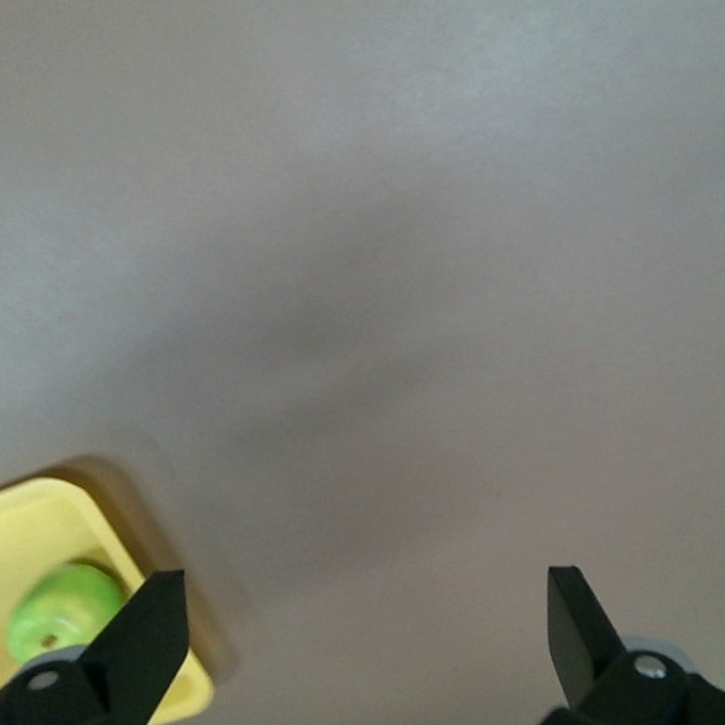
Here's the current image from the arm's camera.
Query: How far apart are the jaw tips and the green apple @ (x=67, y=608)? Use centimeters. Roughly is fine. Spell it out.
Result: Forty-five centimetres.
